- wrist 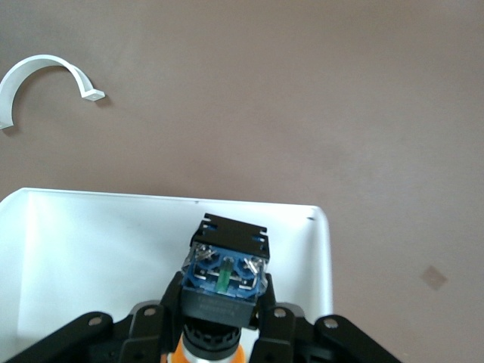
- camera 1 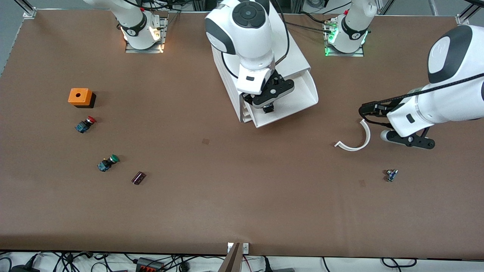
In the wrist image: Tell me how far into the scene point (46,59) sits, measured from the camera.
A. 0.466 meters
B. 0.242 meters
A. 0.466 meters
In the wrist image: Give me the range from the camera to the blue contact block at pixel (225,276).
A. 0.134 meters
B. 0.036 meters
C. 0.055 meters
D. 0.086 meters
A. 0.134 meters
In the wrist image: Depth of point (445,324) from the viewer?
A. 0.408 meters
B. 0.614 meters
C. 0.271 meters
A. 0.408 meters
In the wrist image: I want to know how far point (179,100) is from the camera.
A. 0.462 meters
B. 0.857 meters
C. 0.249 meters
A. 0.462 meters
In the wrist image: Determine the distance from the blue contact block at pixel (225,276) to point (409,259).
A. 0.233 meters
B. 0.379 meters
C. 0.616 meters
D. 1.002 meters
B. 0.379 meters
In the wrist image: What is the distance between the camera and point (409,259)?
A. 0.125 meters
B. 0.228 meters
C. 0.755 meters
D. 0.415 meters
D. 0.415 meters
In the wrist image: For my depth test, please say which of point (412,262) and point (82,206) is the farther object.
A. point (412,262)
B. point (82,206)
A. point (412,262)
